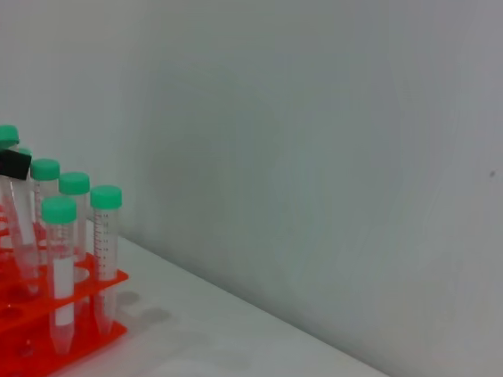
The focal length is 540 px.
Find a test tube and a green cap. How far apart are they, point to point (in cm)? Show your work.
Test tube: at (106, 196), depth ≈ 36.5 cm
Green cap: at (59, 209), depth ≈ 33.8 cm
Offset in the image plane ≈ 2.5 cm
Depth offset = 36.5 - 33.8 = 2.7 cm
Straight-line distance = sqrt(offset in the image plane^2 + depth offset^2) = sqrt(2.5^2 + 2.7^2) = 3.7 cm
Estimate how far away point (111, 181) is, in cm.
58.1
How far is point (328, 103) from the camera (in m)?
0.391
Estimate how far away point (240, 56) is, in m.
0.427
